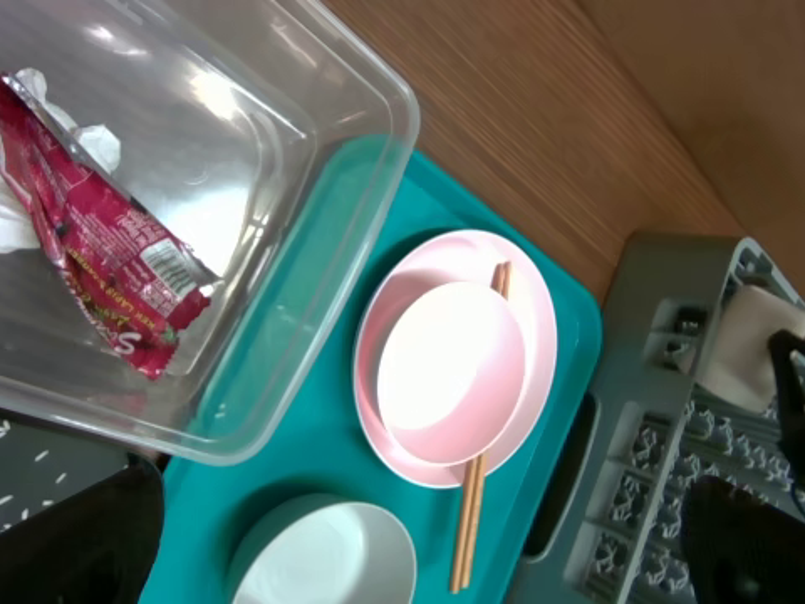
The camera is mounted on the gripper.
- L/R of the red wrapper at (129, 269) w.r.t. gripper: Left.
- Image up/down needed from the tool axis for the bowl at (327, 551): Down.
- lateral correction for the bowl at (327, 551): Left 6.4 cm.
